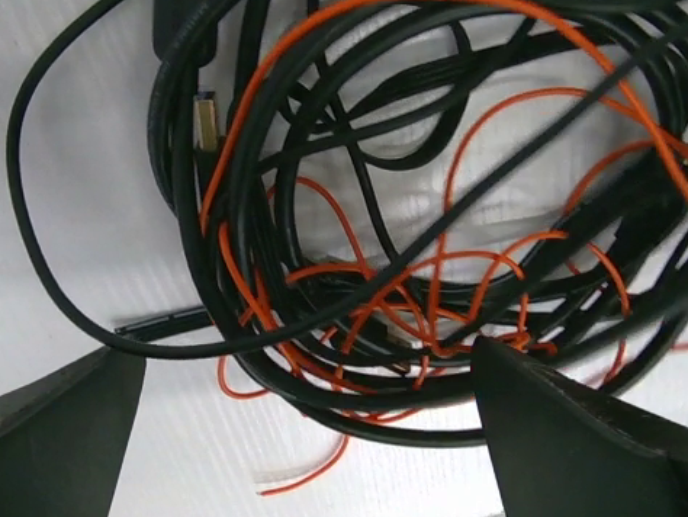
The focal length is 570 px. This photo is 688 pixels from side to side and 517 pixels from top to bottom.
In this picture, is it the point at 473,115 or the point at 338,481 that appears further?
the point at 338,481

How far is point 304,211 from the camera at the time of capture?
170 mm

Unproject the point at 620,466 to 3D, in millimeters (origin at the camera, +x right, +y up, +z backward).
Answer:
(38, -29, -79)

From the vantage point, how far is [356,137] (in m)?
0.149

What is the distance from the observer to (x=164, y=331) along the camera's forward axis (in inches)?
7.04

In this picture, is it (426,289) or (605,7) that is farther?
(426,289)

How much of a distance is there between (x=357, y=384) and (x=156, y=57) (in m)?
0.107

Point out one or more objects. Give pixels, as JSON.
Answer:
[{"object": "cables", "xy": [424, 217]}]

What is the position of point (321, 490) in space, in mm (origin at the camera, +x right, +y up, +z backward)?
(-9, -95, -228)

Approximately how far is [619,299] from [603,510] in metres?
0.111

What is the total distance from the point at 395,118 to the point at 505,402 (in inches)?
2.96

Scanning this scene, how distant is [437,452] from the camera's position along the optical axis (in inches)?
8.97

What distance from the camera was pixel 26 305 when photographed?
0.172 metres

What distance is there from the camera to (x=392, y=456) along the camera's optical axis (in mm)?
225

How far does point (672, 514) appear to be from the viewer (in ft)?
0.221

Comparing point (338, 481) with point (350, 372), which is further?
point (338, 481)

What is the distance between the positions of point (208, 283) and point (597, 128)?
0.121 metres

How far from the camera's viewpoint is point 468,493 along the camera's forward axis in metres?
0.242
